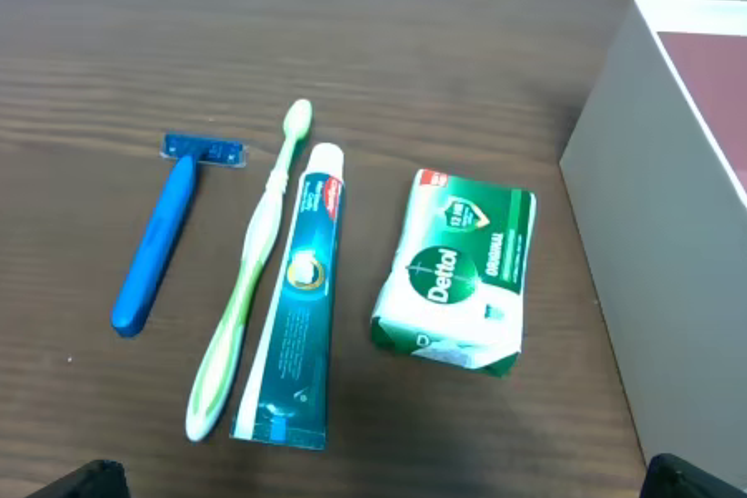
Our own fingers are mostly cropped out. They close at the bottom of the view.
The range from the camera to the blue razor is 27.4 cm.
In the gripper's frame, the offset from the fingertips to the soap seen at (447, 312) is 2.9 cm right, 2.3 cm down and 10.9 cm forward.
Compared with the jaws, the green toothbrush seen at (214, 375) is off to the left.
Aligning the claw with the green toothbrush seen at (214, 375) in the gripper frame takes 5.9 cm left and 4.5 cm down.
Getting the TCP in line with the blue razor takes 9.1 cm left and 1.8 cm up.
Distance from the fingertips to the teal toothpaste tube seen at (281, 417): 10.7 cm.
